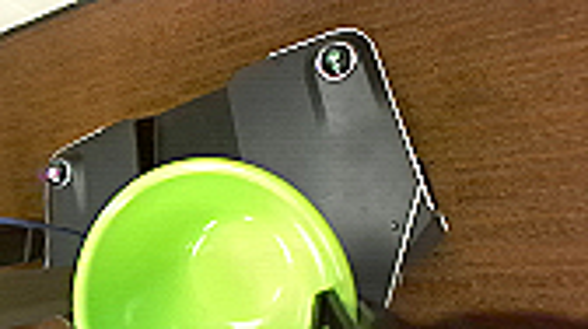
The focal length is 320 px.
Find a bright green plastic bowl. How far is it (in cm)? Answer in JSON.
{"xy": [211, 253], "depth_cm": 18.1}
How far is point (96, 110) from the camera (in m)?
0.881
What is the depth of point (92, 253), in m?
0.156
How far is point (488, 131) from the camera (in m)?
0.607
